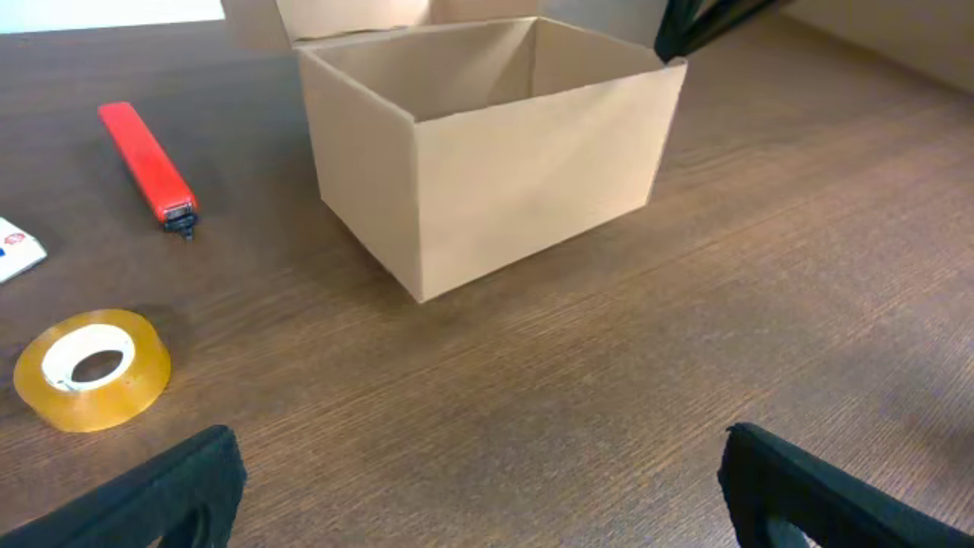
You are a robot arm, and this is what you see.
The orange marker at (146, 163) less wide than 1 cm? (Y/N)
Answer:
N.
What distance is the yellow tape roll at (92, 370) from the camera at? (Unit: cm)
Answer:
Approx. 23.5 cm.
